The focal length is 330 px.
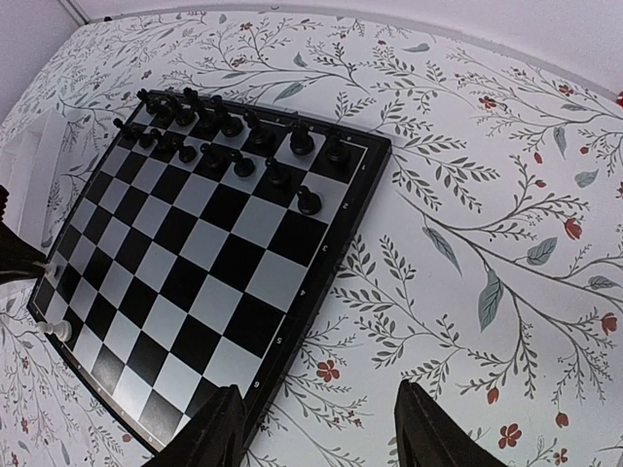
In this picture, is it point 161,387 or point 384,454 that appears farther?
point 161,387

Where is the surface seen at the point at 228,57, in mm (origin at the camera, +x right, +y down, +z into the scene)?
(-97, -199, 337)

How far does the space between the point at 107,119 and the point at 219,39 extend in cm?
17.7

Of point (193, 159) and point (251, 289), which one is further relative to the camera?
point (193, 159)

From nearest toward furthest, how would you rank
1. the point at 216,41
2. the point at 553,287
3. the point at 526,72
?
the point at 553,287 < the point at 526,72 < the point at 216,41

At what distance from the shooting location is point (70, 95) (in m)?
0.42

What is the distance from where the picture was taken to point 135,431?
189mm

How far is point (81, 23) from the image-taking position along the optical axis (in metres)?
0.61

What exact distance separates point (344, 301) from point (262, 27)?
1.089 feet

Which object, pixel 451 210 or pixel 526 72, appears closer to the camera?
pixel 451 210

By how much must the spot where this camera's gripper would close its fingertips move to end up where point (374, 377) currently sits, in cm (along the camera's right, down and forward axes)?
(3.7, 3.8, 9.6)

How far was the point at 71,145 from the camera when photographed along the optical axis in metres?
0.36

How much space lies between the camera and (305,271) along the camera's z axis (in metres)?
0.21

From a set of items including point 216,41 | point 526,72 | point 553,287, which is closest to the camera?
point 553,287

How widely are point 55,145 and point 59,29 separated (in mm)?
549

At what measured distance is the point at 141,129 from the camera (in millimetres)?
291

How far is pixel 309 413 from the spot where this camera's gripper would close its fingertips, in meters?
0.12

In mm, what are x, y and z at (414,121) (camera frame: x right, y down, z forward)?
(82, -89, 251)

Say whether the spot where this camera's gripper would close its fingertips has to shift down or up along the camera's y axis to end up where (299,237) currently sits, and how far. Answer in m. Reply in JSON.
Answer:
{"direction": "up", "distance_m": 0.048}

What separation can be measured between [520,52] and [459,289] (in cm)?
27.2

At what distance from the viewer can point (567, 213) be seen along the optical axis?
19.5cm

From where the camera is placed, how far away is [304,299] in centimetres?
20.2

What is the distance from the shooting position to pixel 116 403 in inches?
7.87

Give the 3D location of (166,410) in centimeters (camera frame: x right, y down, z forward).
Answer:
(-10.1, 12.3, 19.2)

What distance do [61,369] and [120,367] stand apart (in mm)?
106

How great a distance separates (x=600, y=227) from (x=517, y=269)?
0.278 ft

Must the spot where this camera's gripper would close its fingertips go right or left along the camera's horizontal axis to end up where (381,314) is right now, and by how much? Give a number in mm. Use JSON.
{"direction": "right", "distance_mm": 42}
